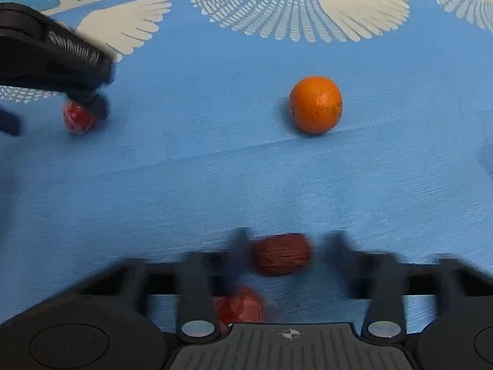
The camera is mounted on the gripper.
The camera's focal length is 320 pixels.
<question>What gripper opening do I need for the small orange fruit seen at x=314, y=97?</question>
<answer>around 0.034 metres</answer>
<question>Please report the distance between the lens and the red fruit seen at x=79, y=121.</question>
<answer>around 0.195 metres</answer>
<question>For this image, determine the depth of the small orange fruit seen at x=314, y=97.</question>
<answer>around 0.188 metres</answer>
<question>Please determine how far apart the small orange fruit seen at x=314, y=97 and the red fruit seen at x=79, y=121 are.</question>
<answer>around 0.172 metres</answer>
